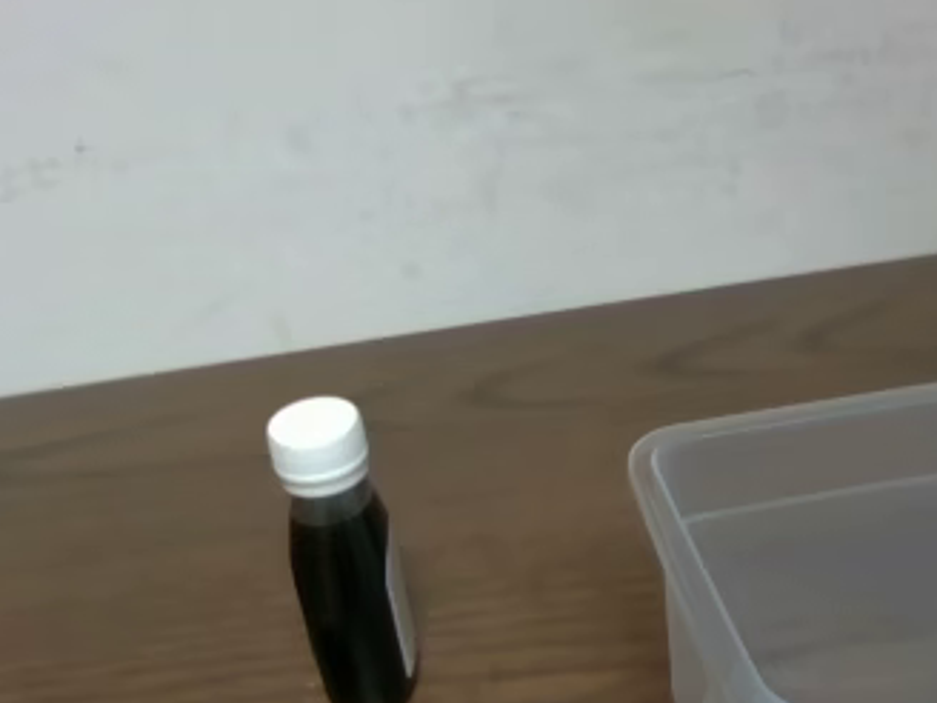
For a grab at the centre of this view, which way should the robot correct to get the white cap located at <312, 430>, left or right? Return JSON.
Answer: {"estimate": "left"}
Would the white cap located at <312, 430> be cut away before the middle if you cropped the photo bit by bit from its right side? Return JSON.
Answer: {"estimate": "no"}
